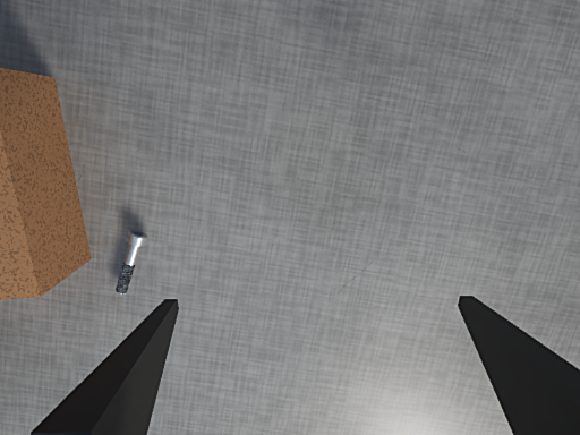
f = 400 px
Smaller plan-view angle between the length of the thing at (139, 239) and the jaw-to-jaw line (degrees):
69
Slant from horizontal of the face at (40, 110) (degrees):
90
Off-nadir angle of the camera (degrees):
14
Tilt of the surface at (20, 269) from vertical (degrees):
90
